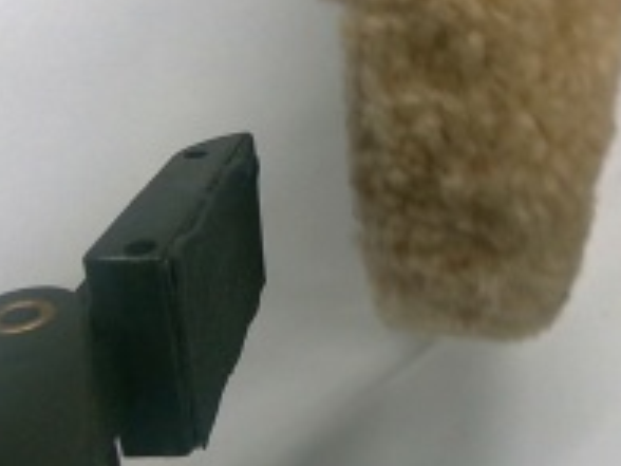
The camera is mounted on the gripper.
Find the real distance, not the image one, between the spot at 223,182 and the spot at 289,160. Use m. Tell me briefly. Best guess: 0.075 metres.
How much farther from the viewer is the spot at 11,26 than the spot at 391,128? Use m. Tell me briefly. By about 0.077 metres.
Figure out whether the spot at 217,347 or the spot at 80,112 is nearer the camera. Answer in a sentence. I'd say the spot at 217,347.
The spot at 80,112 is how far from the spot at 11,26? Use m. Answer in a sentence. My estimate is 0.031 metres.
